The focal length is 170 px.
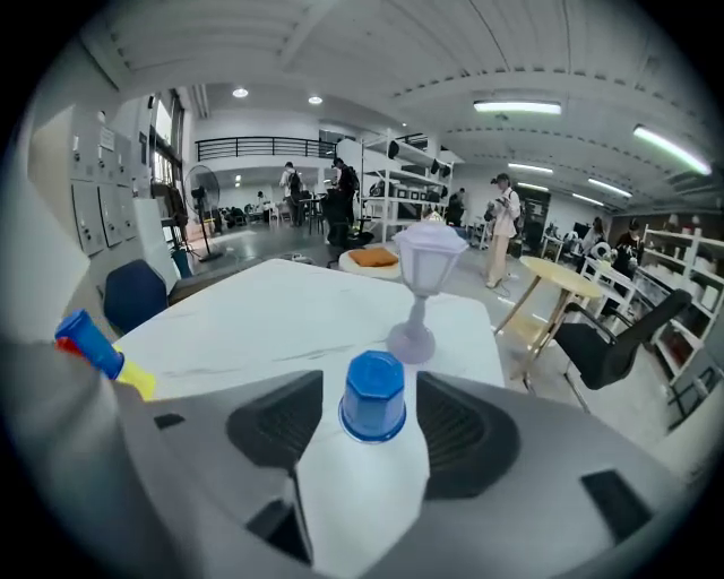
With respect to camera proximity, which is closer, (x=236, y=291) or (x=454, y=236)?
(x=454, y=236)

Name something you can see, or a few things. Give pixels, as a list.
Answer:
- clear goblet [425,287]
- upturned small blue cup [372,396]

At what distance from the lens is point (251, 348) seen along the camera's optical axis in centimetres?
23.2

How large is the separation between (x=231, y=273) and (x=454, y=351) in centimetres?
238.0

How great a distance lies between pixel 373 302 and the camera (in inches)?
14.37

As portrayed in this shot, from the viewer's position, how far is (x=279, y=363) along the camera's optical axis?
21.5 cm

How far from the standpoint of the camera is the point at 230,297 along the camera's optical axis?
354 millimetres

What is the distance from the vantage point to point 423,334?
0.786ft

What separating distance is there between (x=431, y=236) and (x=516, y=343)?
1.72 meters

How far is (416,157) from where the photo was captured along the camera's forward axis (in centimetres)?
260.4

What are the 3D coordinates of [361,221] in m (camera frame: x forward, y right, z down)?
(2.537, -0.109, -1.027)

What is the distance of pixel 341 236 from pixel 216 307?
2065 mm

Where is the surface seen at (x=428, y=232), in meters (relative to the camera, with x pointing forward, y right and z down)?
(0.161, 0.060, -0.055)

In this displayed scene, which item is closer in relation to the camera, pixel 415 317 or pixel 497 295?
pixel 415 317

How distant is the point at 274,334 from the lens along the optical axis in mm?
265

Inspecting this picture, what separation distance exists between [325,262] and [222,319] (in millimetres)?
2305

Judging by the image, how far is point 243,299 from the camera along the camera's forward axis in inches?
13.96

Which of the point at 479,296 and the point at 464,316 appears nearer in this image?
the point at 464,316
